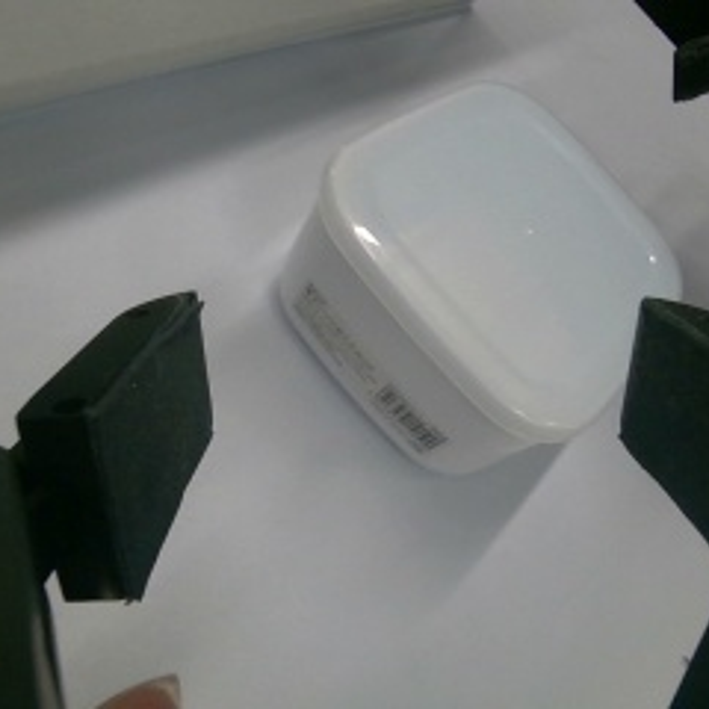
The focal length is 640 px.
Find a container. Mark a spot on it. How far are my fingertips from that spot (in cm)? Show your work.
Where the fingertips would meet: at (403, 327), depth ≈ 10.8 cm
Container: at (480, 273), depth ≈ 19.4 cm
Forward = object depth − fingertip depth = 19.4 − 10.8 = 8.6 cm
Right of the fingertips ≈ 2.7 cm
Down from the fingertips ≈ -2.0 cm
Straight-line distance = √(forward² + right² + down²) = √(8.6² + 2.7² + (-2.0)²) = 9.2 cm
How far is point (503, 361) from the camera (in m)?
0.182
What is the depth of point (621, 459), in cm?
27.7
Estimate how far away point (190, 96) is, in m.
0.261
